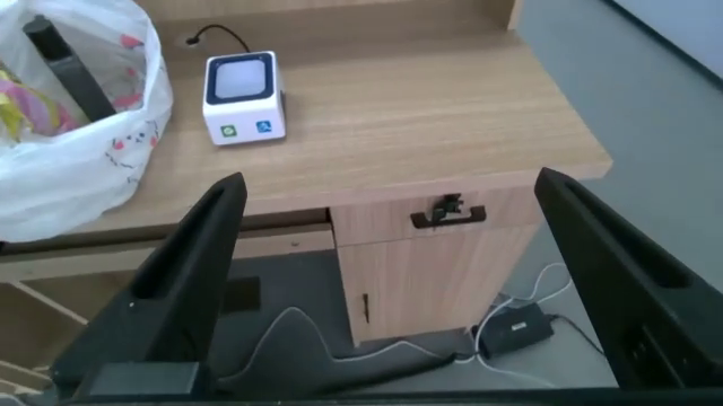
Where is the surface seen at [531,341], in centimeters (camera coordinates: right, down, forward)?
(46.6, 38.5, 101.0)

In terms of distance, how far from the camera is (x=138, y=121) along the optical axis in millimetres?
405

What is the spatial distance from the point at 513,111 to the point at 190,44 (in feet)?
1.825

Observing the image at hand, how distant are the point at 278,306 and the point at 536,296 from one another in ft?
2.511

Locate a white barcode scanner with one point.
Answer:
(241, 96)

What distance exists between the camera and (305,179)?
1.475 feet

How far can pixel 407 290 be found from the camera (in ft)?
2.457

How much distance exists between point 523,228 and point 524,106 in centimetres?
19.9

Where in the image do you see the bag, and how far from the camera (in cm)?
[68, 147], 35.8 cm

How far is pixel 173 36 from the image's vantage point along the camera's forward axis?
0.668m

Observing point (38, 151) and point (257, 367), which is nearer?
point (38, 151)

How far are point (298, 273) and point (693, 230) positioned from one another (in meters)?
1.368

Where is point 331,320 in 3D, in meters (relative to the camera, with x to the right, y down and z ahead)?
(-0.084, 0.337, 1.039)

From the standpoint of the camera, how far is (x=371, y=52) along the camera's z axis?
2.031ft

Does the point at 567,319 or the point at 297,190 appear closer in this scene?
the point at 297,190

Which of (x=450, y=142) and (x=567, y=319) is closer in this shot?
(x=450, y=142)

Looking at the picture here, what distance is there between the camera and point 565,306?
42.72 inches

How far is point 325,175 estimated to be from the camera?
45.4 cm

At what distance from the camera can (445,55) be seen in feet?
2.006
